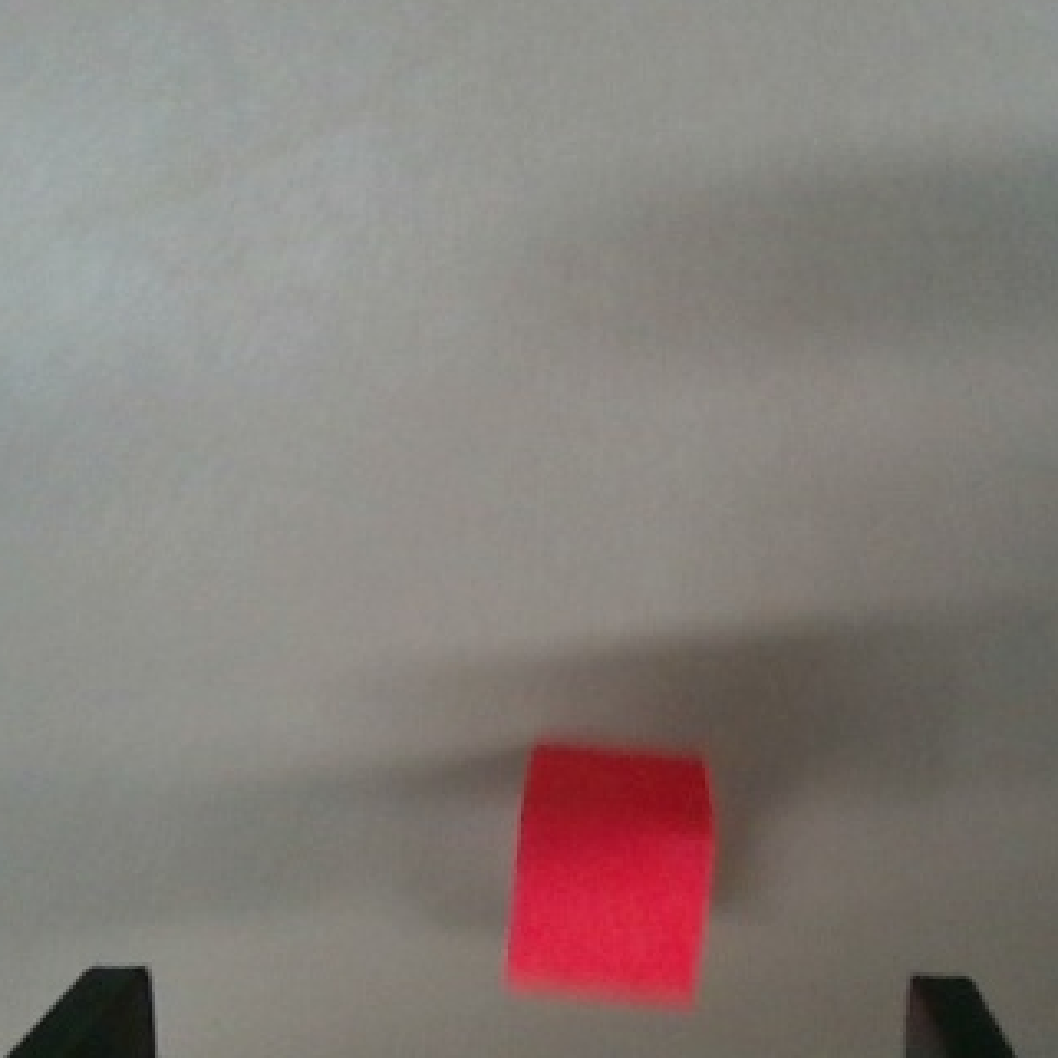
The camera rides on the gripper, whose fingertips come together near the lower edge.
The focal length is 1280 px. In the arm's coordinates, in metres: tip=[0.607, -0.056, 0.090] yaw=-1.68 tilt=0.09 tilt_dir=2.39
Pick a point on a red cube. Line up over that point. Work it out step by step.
Red cube: pixel (614, 852)
Where the gripper would land: (566, 896)
Error right in the picture: about 0.007 m
Error up in the picture: about 0.008 m
Picture right, in the arm's axes = (cos(yaw), sin(yaw)) = (cos(-1.68), sin(-1.68)) = (-0.109, -0.994)
Picture up, in the arm's axes = (-sin(yaw), cos(yaw)) = (0.994, -0.109)
Move = error right * picture right + error up * picture up = 0.007 * (-0.109, -0.994) + 0.008 * (0.994, -0.109) = (0.007, -0.008) m
Target = tip + move = (0.607, -0.056) + (0.007, -0.008) = (0.614, -0.064) m
Distance to move = sqrt(0.007^2 + (-0.008)^2) = 0.011 m
Lined up before the move (within 0.02 m)? 0.011 < 0.02, so yes
